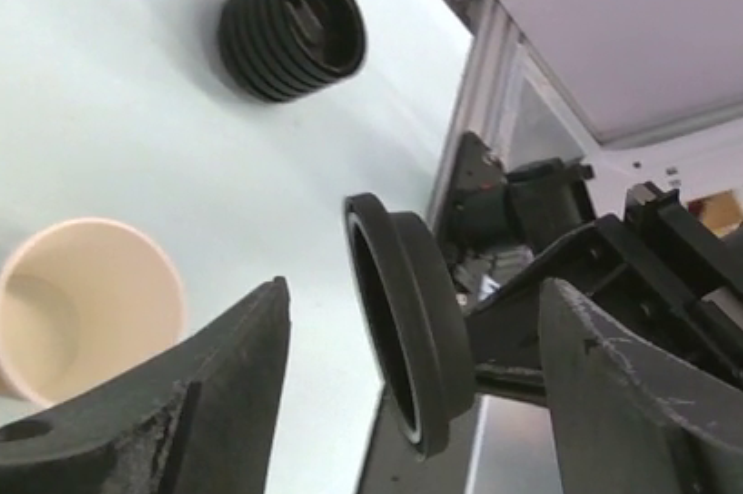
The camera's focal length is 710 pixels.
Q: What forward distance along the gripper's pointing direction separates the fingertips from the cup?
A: About 12.7 cm.
